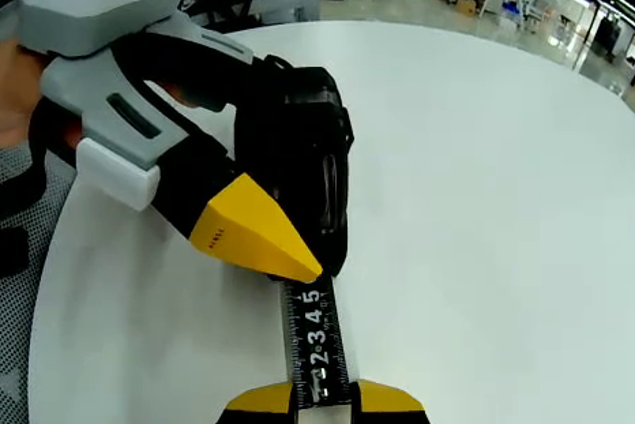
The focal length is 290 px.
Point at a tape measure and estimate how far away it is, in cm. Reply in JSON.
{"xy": [314, 341], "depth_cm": 12.0}
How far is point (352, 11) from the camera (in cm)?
236.7
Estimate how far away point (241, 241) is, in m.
0.098
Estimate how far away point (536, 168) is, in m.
0.194
